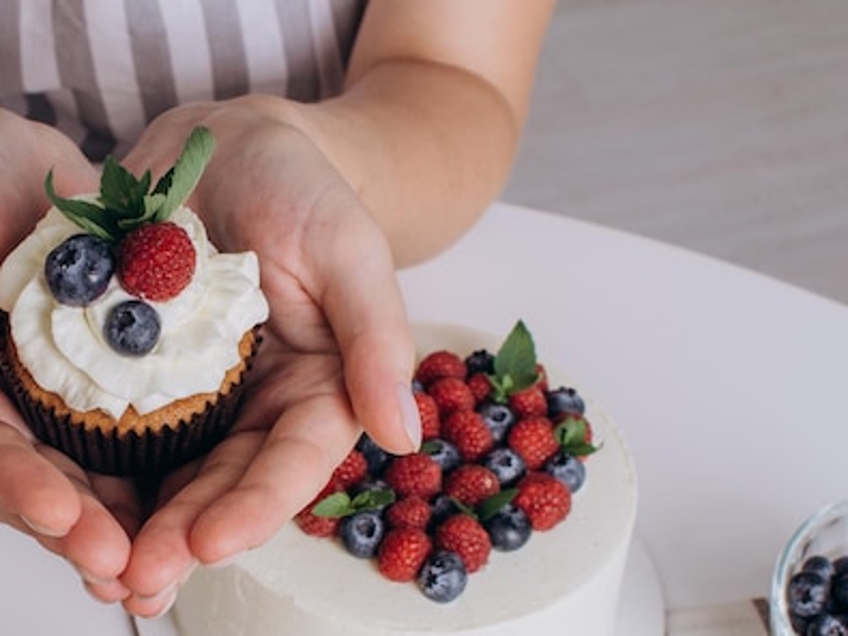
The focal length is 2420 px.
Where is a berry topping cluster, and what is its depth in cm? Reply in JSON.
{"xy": [462, 471], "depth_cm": 72.8}
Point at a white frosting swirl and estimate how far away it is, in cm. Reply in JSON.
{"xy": [82, 329], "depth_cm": 70.5}
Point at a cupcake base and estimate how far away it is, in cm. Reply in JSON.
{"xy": [132, 426], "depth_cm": 71.5}
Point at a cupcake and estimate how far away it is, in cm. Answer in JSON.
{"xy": [127, 321], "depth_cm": 69.1}
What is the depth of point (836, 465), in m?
0.80
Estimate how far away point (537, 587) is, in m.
0.72
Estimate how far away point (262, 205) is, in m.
0.72
